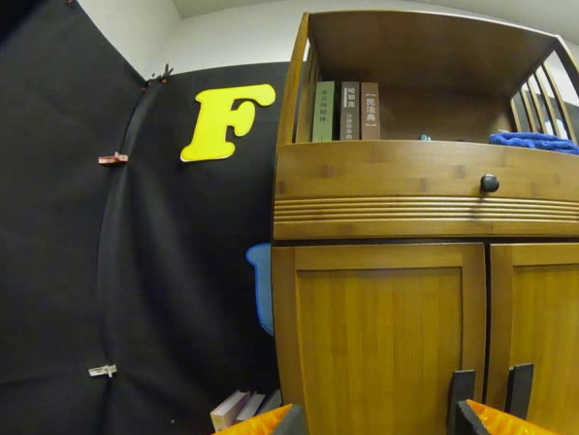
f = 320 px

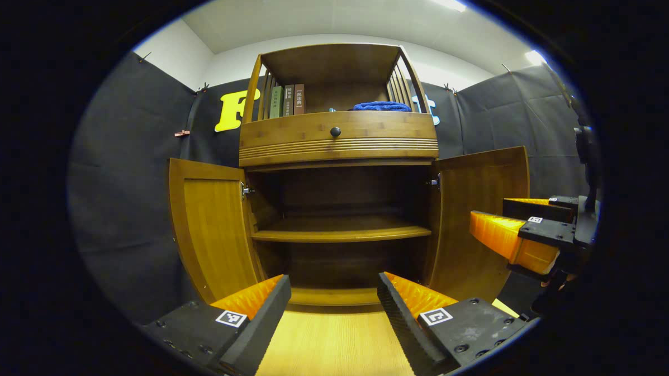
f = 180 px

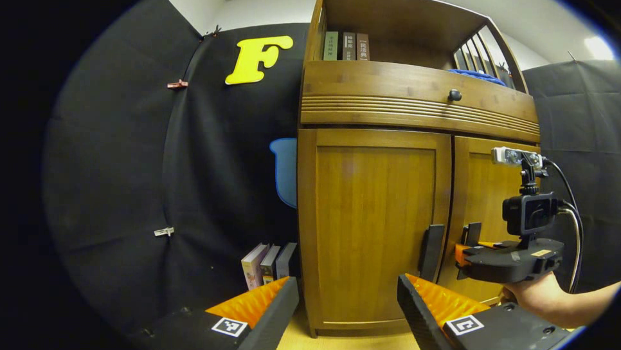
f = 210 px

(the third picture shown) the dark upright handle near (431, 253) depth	29.1 centimeters
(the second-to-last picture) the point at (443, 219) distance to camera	39.2 centimeters
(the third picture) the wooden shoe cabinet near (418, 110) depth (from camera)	31.7 centimeters
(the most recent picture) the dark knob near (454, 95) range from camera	28.3 centimeters
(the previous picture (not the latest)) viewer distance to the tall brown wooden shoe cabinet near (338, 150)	44.9 centimeters
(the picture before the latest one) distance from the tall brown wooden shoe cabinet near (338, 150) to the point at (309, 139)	8.4 centimeters
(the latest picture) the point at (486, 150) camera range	29.2 centimeters
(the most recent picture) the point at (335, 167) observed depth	34.7 centimeters
